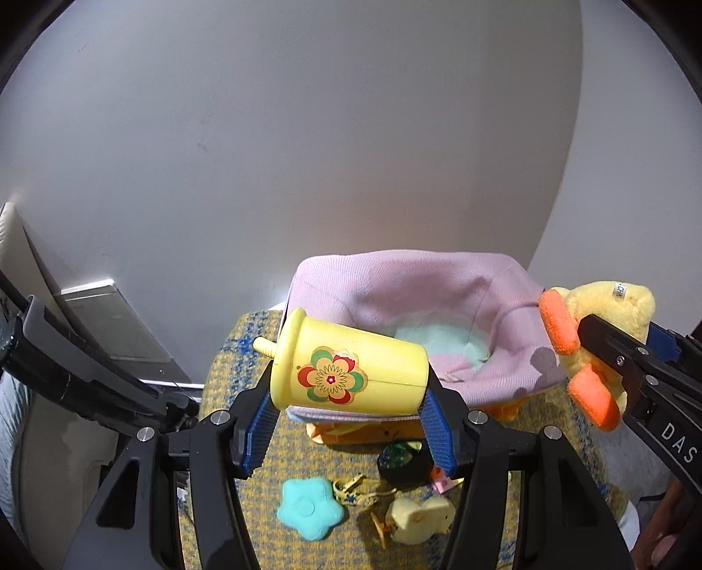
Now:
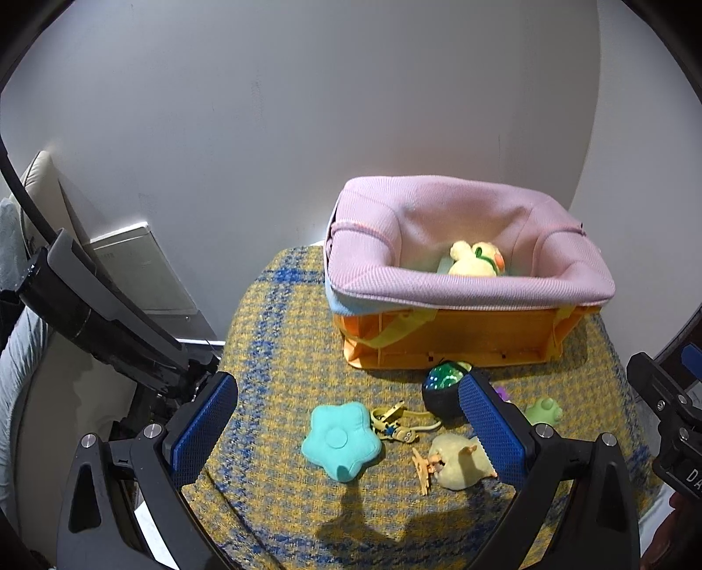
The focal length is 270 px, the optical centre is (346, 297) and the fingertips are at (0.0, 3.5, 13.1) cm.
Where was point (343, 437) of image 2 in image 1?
[310, 506]
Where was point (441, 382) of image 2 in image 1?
[393, 462]
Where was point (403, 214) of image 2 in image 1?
[355, 302]
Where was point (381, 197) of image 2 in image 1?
[332, 287]
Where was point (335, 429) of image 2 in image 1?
[303, 500]
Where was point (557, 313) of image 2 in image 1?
[503, 404]
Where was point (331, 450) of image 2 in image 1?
[301, 517]
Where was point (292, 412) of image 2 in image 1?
[266, 483]
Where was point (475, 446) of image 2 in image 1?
[425, 512]
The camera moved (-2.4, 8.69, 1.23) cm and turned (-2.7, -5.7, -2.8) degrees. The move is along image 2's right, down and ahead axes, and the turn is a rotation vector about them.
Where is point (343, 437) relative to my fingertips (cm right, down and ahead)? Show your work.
Match in image 1: (310, 506)
Lens distortion: too large to triangulate
Estimated depth ≈ 23.1 cm
Right of the camera ≈ -0.4 cm
Down from the camera ≈ 13.3 cm
Offset = (right, down, depth) − fingertips = (-0.4, 13.3, 23.1) − (0.0, 3.5, 13.1) = (-0.4, 9.8, 10.0) cm
Between the fingers? no
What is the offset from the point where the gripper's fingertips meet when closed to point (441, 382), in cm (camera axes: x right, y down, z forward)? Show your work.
Match in image 1: (393, 462)
Lens distortion: too large to triangulate
Estimated depth ≈ 23.6 cm
Right of the camera ≈ 9.0 cm
Down from the camera ≈ 8.1 cm
Offset = (right, down, depth) − fingertips = (9.0, 8.1, 23.6) − (0.0, 3.5, 13.1) = (9.0, 4.6, 10.5) cm
Between the fingers? no
